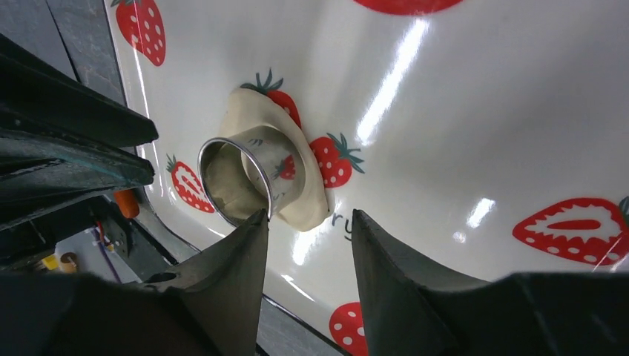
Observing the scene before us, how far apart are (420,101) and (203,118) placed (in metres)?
0.168

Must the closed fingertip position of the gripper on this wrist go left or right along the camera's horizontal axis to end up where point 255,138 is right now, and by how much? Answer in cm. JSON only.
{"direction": "left", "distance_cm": 3.2}

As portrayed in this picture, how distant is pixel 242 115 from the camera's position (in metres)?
0.217

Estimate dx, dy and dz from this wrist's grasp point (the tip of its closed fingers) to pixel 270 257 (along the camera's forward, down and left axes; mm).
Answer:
(118, 48, 34)

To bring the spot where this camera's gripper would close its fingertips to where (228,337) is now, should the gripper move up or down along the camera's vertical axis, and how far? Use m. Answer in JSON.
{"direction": "down", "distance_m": 0.021}

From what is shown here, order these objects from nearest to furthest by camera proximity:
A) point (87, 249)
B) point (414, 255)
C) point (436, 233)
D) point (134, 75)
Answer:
point (414, 255)
point (436, 233)
point (134, 75)
point (87, 249)

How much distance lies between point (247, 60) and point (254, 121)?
0.038 meters

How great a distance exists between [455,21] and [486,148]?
2.14 inches

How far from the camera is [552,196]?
0.132 metres

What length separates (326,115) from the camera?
180 millimetres

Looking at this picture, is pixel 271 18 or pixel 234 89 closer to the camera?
pixel 271 18

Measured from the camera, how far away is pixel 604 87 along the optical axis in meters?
0.109

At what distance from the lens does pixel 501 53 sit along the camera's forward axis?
0.402ft

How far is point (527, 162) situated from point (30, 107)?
0.218 meters

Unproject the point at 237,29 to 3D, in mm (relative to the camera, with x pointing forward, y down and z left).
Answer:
(193, -91, 46)

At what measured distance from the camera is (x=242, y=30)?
19.1cm

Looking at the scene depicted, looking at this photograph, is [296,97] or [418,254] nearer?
[418,254]

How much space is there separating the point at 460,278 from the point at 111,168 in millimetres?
146

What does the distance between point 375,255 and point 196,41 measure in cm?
19.8

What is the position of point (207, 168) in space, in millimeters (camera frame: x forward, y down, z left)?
(204, -7, 67)

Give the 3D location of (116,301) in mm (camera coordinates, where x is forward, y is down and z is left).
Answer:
(39, 15, 24)

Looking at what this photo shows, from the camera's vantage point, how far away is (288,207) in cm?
22.1

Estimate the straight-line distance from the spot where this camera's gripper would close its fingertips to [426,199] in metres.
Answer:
0.062

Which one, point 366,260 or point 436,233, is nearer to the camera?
point 366,260

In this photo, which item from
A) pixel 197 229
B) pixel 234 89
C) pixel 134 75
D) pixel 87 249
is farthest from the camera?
pixel 87 249

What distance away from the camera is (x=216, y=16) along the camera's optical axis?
199 mm

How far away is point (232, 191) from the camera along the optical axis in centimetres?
21.9
